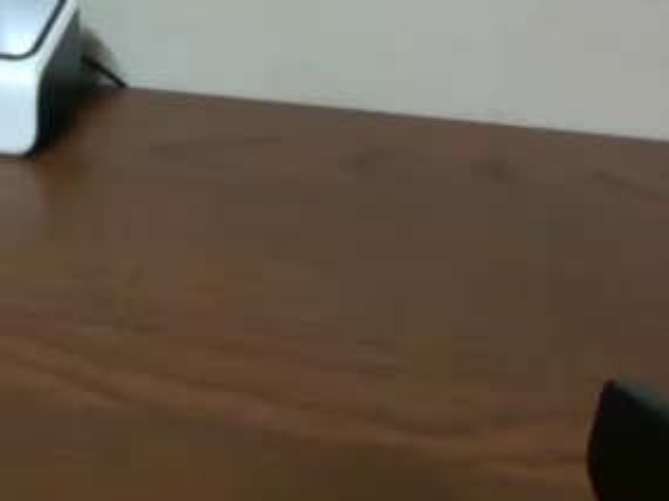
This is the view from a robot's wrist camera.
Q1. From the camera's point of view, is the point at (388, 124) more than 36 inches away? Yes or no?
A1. no

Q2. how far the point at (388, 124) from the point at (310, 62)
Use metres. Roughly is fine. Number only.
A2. 0.08

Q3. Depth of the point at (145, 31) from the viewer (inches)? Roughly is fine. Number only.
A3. 23

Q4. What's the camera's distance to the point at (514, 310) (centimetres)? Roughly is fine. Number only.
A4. 43

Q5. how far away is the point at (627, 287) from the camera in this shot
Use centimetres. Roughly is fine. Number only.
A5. 46

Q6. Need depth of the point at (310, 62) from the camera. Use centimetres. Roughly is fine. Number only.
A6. 60

